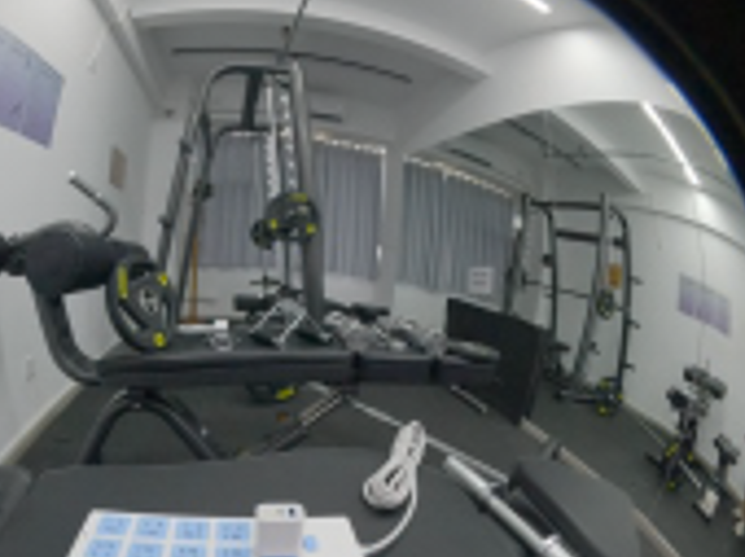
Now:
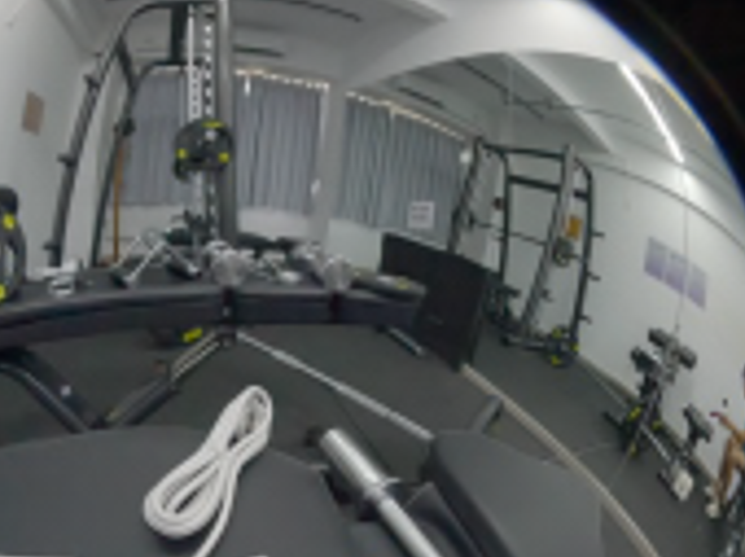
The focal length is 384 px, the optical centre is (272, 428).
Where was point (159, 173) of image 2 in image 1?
[234, 236]
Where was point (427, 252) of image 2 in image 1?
[491, 316]
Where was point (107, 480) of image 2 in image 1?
[327, 478]
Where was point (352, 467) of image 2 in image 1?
[466, 479]
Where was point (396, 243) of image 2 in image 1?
[461, 308]
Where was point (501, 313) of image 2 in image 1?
[554, 369]
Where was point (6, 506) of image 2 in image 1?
[256, 493]
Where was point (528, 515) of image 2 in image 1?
[582, 504]
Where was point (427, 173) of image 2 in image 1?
[480, 234]
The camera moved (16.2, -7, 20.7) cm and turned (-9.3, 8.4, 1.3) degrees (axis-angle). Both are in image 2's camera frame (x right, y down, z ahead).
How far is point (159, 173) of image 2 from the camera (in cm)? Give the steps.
Same point in image 1: (234, 236)
Lens distortion: too large to triangulate
Estimated depth ≈ 329.6 cm
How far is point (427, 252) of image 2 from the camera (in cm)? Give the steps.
Same point in image 1: (491, 316)
Lens distortion: too large to triangulate
Estimated depth ≈ 231.5 cm
